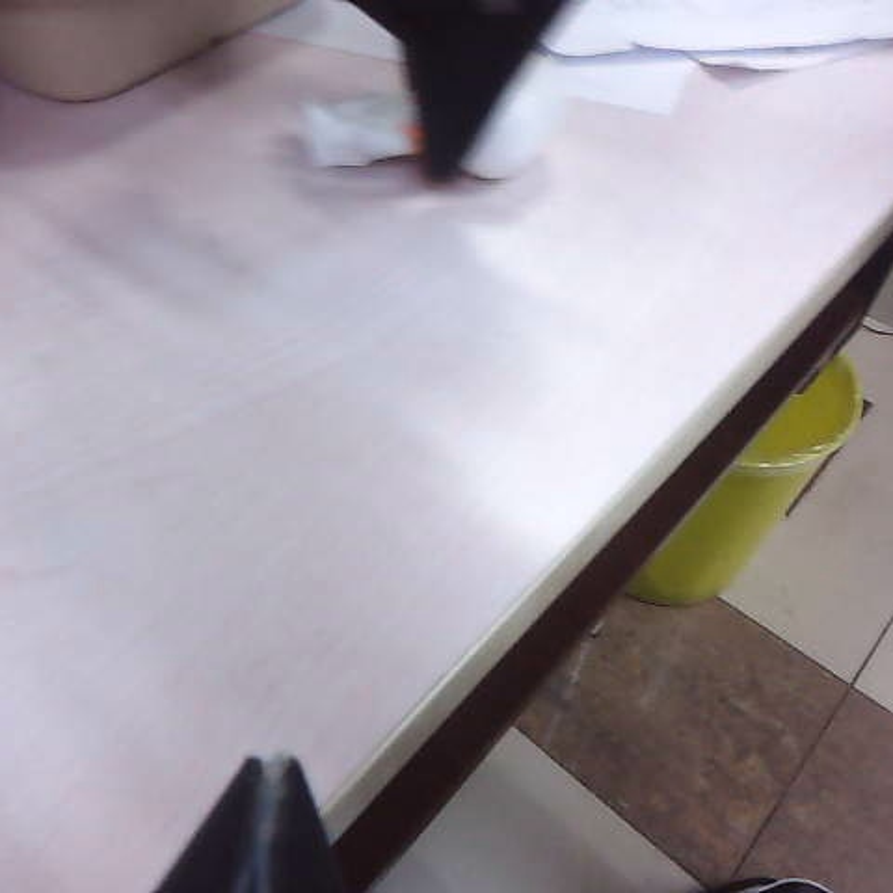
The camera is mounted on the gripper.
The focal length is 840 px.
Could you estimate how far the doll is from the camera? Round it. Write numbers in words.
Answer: twenty-eight centimetres
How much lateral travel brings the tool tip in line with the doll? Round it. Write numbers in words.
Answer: six centimetres to the right
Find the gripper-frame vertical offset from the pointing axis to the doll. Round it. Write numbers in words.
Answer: three centimetres up
